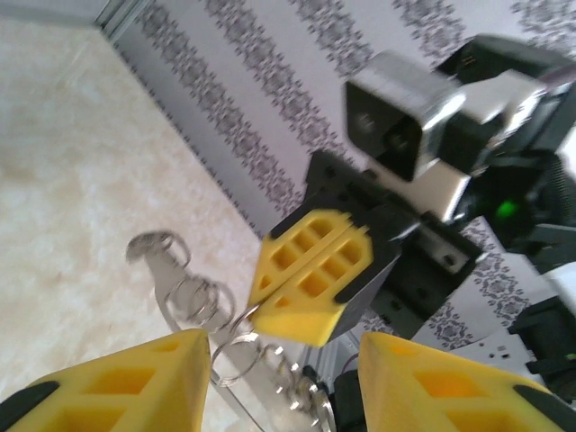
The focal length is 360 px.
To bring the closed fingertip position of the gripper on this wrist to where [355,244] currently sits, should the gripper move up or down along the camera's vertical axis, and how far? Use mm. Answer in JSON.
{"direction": "up", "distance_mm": 23}

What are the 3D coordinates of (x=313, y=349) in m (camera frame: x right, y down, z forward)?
(0.062, 0.257, 0.694)

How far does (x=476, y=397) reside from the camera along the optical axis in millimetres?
61

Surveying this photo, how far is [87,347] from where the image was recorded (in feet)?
1.189

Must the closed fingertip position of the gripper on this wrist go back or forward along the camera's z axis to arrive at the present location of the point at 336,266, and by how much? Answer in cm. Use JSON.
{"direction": "forward", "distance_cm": 6.6}

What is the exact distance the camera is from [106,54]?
2.097ft

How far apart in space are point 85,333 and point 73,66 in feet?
1.396

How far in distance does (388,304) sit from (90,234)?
14.83 inches

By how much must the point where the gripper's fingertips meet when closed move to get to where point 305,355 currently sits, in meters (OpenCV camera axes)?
(0.044, 0.223, 0.571)

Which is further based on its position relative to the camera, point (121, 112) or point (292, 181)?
point (292, 181)

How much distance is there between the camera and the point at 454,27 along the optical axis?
57.6 centimetres

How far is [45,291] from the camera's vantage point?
35.7 centimetres

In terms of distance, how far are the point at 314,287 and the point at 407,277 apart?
60 millimetres

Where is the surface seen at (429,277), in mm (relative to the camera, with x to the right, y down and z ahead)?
(76, 30, 182)

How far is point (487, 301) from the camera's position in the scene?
0.740m

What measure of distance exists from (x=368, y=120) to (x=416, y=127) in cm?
2.5

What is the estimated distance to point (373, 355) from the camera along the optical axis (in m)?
0.079

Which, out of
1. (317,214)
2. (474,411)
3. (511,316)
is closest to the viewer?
(474,411)

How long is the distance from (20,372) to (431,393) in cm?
36.4

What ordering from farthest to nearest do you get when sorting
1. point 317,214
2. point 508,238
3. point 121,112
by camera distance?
1. point 121,112
2. point 508,238
3. point 317,214

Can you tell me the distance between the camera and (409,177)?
0.155 m

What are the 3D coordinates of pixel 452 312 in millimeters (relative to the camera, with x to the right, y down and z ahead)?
(374, 206, 773)

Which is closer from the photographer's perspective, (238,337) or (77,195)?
(238,337)

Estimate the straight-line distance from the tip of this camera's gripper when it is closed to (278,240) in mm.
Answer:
79

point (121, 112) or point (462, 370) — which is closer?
point (462, 370)

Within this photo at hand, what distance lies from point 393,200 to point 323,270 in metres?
0.056

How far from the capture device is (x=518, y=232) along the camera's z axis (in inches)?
8.96
